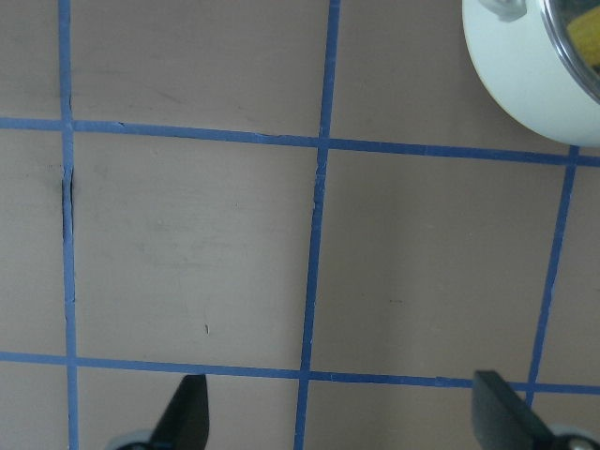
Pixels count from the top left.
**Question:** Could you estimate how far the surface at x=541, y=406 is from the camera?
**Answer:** Roughly 0.462 m

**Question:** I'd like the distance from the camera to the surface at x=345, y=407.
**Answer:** Roughly 0.459 m

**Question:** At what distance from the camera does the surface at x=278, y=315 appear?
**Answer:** Roughly 0.440 m

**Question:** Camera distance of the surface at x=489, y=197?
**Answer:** Roughly 0.421 m

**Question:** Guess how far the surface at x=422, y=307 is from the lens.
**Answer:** Roughly 0.440 m

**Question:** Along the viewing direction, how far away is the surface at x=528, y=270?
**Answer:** Roughly 0.434 m

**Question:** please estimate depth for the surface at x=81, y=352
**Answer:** Roughly 0.445 m

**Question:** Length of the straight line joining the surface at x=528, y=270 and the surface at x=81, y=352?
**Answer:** Roughly 0.462 m

